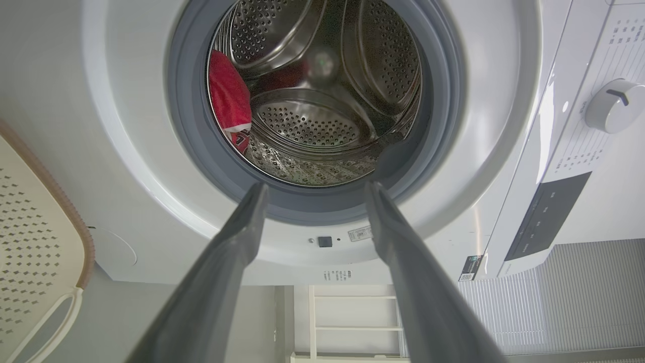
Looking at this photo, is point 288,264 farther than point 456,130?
Yes

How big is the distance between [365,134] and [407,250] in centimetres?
67.5

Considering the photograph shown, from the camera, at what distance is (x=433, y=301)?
2.29 inches

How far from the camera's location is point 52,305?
0.311 metres

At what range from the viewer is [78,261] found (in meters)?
0.347

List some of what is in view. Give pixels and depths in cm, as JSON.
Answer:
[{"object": "red cloth", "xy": [230, 95], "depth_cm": 41.4}]

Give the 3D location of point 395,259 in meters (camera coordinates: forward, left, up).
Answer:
(0.074, -0.022, -0.025)

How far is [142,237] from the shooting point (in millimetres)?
414

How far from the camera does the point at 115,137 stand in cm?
31.5

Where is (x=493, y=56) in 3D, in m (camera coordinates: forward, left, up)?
(0.254, -0.181, 0.125)

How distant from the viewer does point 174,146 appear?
337mm

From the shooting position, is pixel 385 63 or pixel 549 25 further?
pixel 385 63

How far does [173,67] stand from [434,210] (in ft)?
1.270

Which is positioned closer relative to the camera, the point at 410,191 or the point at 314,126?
the point at 410,191

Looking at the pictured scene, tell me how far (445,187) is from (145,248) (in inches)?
19.66

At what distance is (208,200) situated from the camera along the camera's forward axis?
38.5cm

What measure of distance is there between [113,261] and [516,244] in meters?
0.709

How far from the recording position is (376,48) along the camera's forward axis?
0.582 meters
